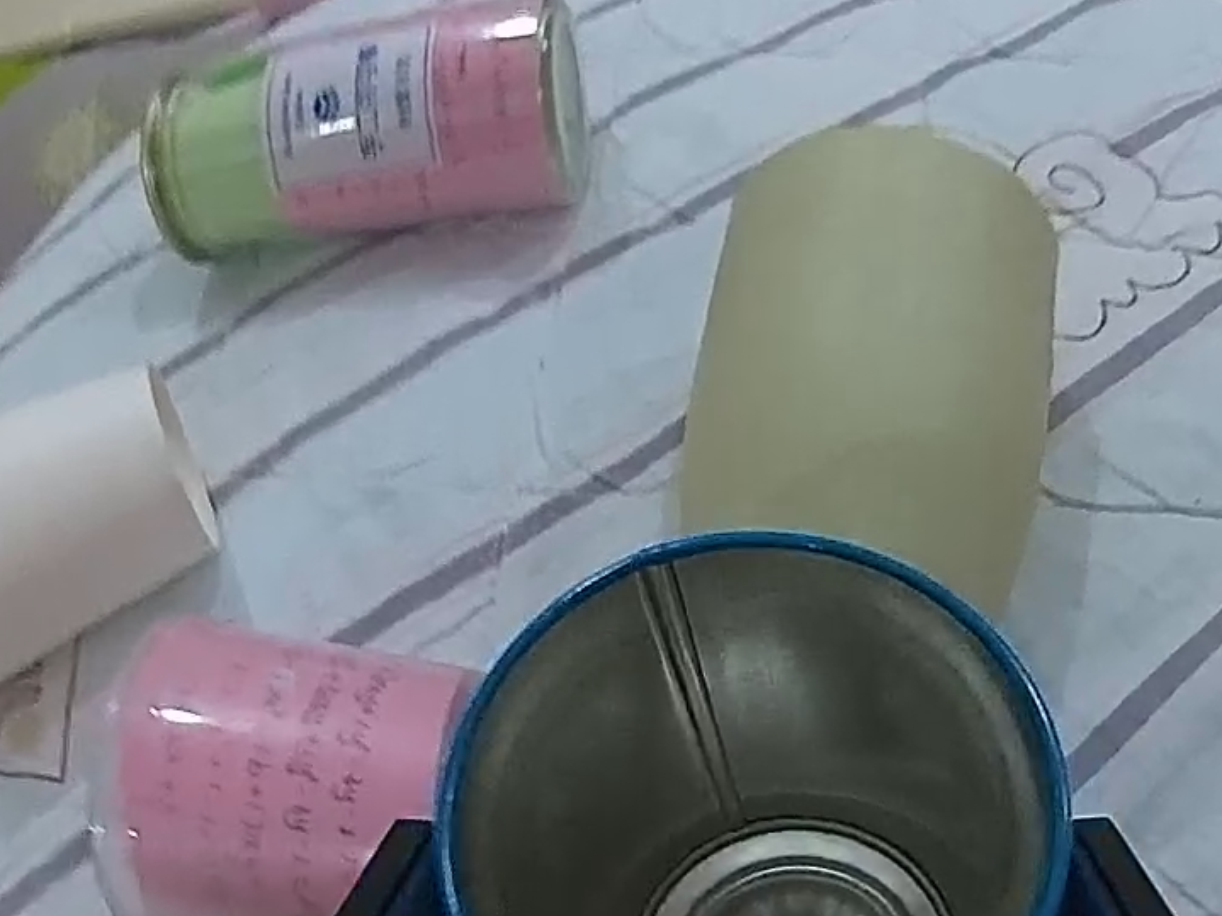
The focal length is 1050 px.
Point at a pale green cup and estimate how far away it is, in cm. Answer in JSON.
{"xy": [869, 345], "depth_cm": 18.8}
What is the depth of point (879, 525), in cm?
17.8
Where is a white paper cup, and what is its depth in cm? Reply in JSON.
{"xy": [22, 515], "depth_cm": 20.2}
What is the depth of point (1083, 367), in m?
0.261
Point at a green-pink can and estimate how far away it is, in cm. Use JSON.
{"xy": [376, 143], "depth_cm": 26.7}
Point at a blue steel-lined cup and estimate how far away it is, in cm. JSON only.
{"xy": [750, 857], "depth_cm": 13.8}
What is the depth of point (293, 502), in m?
0.260
